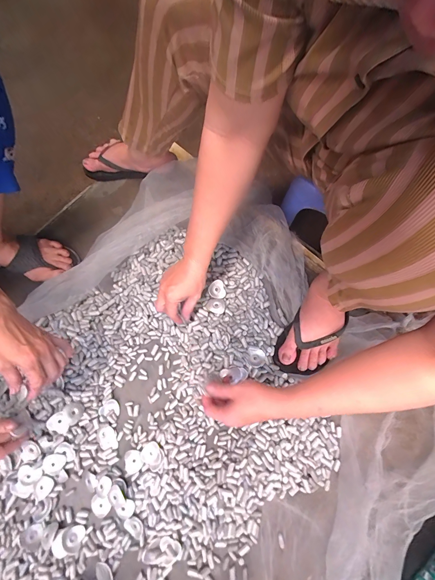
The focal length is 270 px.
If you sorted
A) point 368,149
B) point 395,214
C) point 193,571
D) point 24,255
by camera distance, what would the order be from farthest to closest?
point 24,255 → point 193,571 → point 368,149 → point 395,214

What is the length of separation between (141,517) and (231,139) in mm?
597

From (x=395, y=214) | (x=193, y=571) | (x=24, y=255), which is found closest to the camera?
(x=395, y=214)

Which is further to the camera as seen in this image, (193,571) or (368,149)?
(193,571)

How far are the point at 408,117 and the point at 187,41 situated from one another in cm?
26.9

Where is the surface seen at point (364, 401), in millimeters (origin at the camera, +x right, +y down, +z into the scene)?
(169, 128, 316)

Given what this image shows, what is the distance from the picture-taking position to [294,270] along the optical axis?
568 millimetres

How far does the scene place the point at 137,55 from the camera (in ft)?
1.225

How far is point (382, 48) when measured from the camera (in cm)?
18.1

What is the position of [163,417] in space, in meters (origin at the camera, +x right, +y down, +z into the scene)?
(-0.101, 0.237, 0.509)

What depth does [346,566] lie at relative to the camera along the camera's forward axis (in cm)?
39.7

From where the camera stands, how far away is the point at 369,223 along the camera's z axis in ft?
0.714

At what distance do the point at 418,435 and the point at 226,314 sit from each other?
37.9 centimetres

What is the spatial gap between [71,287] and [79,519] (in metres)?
0.407

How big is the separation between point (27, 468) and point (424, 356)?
0.627 m

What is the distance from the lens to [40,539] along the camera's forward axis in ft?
1.495

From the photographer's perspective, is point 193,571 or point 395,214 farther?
point 193,571

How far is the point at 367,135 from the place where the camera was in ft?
0.744

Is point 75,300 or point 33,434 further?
point 75,300

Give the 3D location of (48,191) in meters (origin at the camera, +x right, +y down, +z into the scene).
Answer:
(-0.498, -0.289, 0.805)

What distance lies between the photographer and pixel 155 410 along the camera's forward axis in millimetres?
515

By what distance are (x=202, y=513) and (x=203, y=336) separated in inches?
11.18

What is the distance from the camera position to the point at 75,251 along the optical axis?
62.1 centimetres
